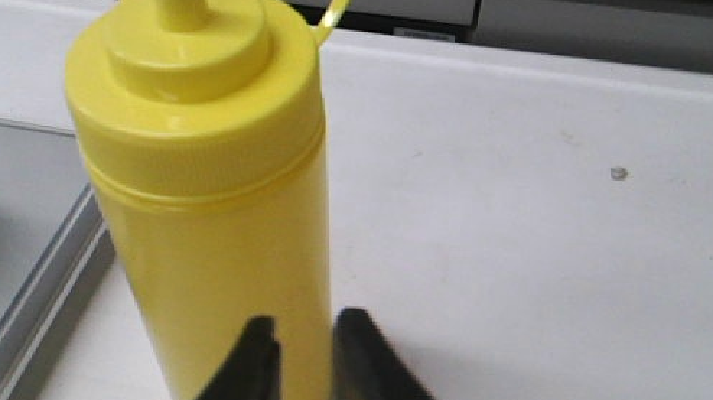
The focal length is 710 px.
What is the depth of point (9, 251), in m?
0.290
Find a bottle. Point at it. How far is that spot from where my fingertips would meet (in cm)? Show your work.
Where the fingertips would meet: pixel (324, 369), depth ≈ 11.7 cm
Bottle: pixel (197, 100), depth ≈ 15.4 cm
Ahead = object depth − fingertip depth = 15.4 − 11.7 = 3.7 cm
Right of the fingertips ≈ -2.7 cm
Down from the fingertips ≈ -4.8 cm
Total distance = √(ahead² + right² + down²) = √(3.7² + (-2.7)² + (-4.8)²) = 6.6 cm
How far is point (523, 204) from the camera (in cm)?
34.7
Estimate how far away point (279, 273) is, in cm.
18.8
